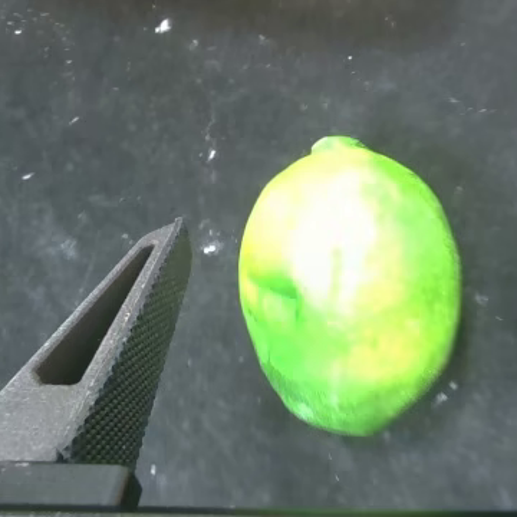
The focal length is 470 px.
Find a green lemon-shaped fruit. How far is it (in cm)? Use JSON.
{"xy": [351, 275], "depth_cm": 11.1}
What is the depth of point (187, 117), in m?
0.179
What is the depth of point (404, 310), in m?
0.112
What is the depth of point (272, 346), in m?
0.120
